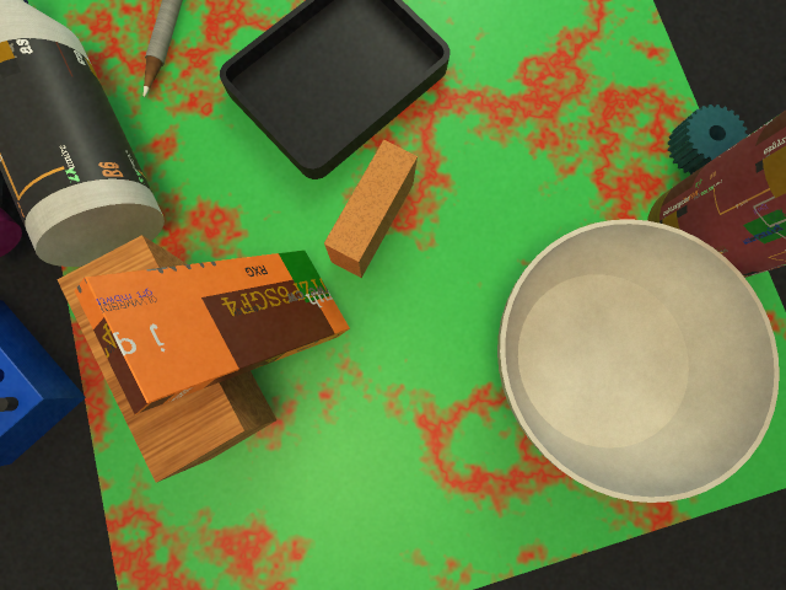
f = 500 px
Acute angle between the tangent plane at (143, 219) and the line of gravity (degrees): 0
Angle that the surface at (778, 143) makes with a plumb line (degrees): 0
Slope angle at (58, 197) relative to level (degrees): 1
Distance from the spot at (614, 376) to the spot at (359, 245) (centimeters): 17
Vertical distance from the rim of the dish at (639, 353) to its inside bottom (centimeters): 4
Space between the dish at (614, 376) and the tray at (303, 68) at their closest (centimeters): 13
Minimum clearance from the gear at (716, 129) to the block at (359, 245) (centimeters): 17
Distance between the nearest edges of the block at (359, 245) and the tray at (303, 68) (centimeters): 2
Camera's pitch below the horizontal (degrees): 80
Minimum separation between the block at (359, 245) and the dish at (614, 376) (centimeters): 8
